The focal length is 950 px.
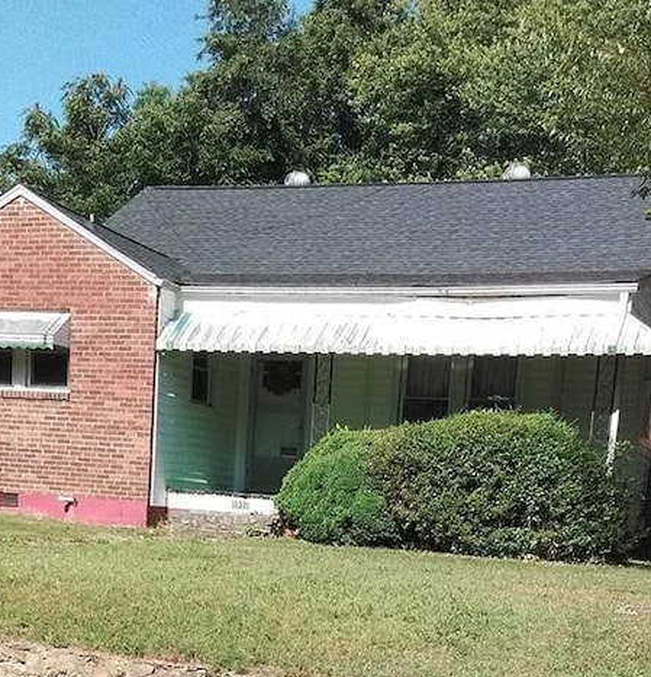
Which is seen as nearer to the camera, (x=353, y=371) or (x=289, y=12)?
(x=353, y=371)

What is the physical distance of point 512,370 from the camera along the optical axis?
1332cm

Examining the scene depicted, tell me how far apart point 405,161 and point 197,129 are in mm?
6574

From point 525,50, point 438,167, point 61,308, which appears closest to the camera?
point 61,308

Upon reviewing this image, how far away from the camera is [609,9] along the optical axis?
542 inches

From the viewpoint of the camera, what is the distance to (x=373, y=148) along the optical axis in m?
31.6

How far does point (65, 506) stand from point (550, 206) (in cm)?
869

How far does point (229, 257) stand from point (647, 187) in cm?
627

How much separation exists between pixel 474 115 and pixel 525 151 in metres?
2.03

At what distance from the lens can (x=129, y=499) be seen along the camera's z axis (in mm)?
12383

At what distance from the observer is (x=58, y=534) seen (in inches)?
417

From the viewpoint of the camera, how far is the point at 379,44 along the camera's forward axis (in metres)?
31.5

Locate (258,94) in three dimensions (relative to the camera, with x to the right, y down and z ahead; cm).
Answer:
(-220, -798, 3131)

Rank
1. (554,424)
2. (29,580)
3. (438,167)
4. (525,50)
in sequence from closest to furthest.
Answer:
(29,580) → (554,424) → (525,50) → (438,167)

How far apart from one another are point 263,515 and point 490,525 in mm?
3248

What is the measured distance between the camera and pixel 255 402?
1495 cm

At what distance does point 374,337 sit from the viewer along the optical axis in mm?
12391

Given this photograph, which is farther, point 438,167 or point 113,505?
point 438,167

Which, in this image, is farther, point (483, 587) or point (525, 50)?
point (525, 50)

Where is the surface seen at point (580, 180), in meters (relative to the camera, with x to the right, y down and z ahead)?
(4.22, -2.61, 16.00)

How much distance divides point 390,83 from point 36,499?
20565 mm

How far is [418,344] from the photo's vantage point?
12107 millimetres

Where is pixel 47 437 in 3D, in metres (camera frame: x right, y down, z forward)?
(-3.78, 1.34, 12.64)
